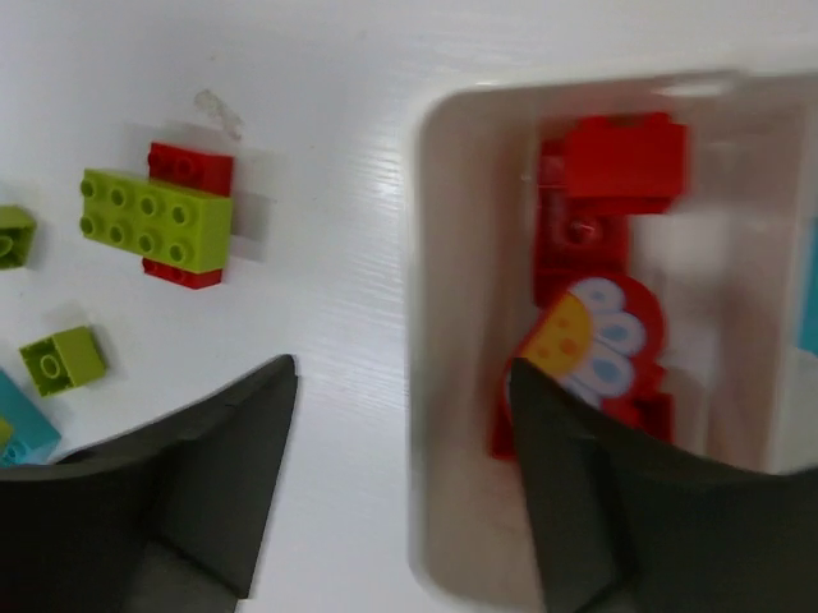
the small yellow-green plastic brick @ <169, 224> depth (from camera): 8 inches
